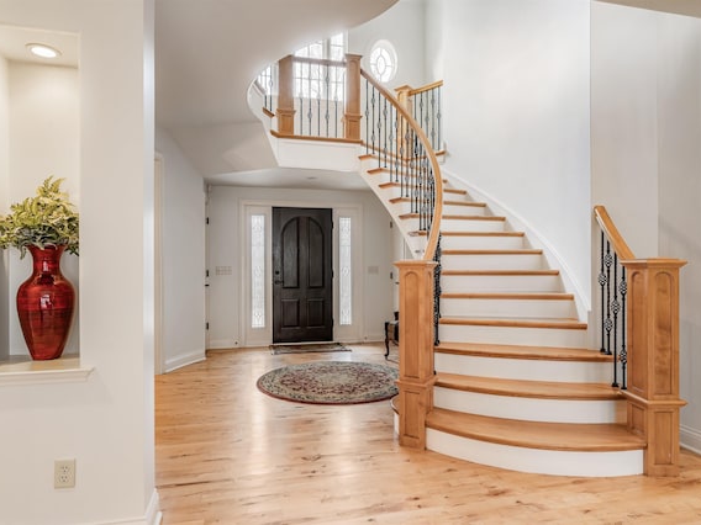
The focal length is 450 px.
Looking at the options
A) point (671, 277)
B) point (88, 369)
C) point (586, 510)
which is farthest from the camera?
point (671, 277)

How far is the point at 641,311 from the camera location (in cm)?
270

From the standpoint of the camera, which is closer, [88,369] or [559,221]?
[88,369]

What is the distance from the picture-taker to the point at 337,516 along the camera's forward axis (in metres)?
2.12

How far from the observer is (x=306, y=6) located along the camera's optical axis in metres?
2.45

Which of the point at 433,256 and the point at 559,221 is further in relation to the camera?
the point at 559,221

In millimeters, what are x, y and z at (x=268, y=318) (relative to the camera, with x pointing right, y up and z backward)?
(-1200, -819, -6592)

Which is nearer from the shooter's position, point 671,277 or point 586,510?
point 586,510

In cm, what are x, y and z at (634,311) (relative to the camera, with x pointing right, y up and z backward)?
(170, -29, -275)

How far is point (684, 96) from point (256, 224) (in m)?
5.08

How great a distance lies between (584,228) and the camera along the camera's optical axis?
3851 millimetres

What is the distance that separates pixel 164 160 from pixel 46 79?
9.00 feet

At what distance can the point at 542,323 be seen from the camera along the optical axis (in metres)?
3.48

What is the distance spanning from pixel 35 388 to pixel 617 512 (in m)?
2.67

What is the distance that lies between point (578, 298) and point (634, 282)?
3.67 feet

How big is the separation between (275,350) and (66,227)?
176 inches

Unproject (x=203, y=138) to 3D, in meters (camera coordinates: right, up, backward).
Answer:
(-1.60, 1.35, -4.90)

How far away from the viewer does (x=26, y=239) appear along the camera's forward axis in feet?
6.29

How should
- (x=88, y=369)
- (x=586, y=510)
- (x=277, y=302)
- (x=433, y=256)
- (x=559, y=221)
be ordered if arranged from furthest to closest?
(x=277, y=302) → (x=559, y=221) → (x=433, y=256) → (x=586, y=510) → (x=88, y=369)

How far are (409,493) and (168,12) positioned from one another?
2889 millimetres

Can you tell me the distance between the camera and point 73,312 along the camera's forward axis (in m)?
2.03

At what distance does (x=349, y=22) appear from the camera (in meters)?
2.60

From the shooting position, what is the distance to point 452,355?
3.33 meters
